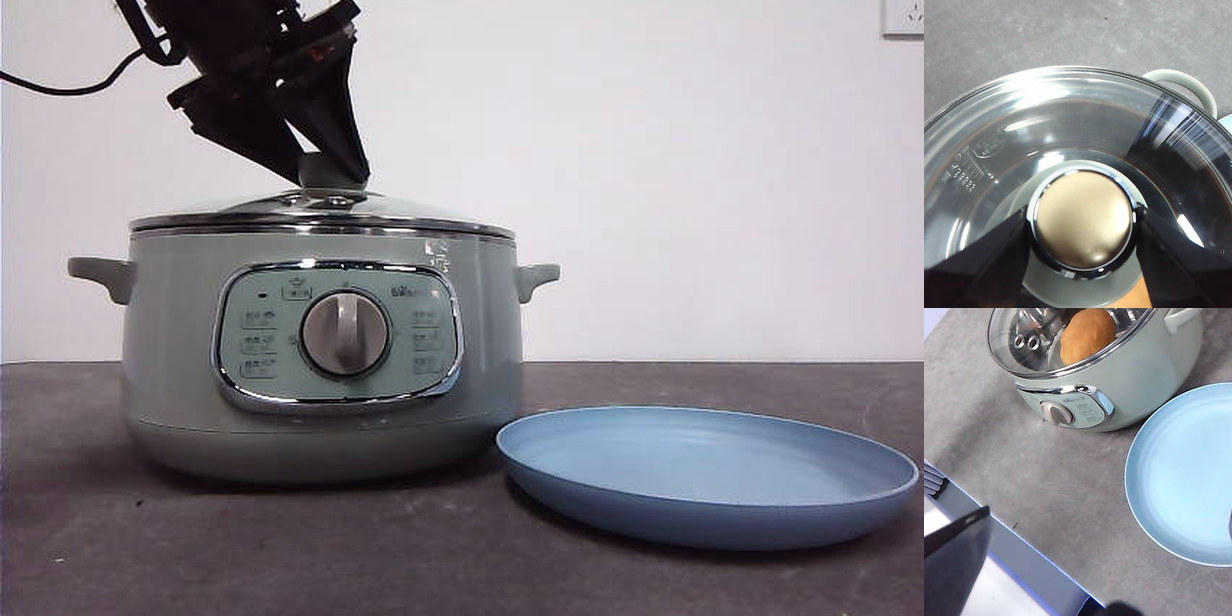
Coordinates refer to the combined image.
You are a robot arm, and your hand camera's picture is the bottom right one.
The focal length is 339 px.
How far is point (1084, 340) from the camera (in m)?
0.402
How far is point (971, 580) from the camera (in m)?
0.114
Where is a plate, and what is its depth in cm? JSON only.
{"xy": [1227, 470], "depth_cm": 36.2}
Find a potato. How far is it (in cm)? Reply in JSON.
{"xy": [1086, 334], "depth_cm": 40.3}
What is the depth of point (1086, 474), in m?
0.440
